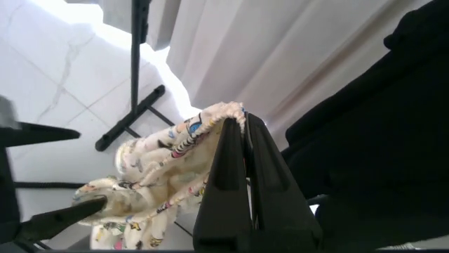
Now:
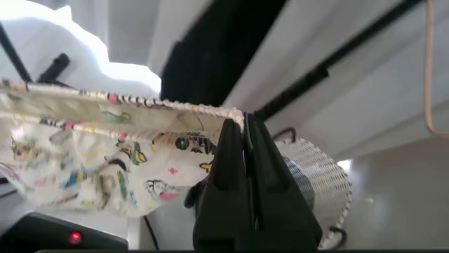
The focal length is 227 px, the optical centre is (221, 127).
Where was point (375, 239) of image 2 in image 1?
out of view
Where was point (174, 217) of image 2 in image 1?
out of view
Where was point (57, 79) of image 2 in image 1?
[152, 105]
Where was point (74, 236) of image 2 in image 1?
out of view
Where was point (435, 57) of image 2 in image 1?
out of view
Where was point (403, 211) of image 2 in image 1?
out of view
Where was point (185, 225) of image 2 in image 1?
out of view
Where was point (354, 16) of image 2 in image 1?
out of view
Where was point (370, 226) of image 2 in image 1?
out of view
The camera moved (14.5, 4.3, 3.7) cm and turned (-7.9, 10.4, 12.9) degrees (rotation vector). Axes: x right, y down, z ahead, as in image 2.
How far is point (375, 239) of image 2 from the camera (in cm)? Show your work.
Same point in image 1: out of view, so can't triangulate
Depth ≈ 109.3 cm
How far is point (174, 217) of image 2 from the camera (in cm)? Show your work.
Same point in image 1: out of view, so can't triangulate
Depth ≈ 91.0 cm
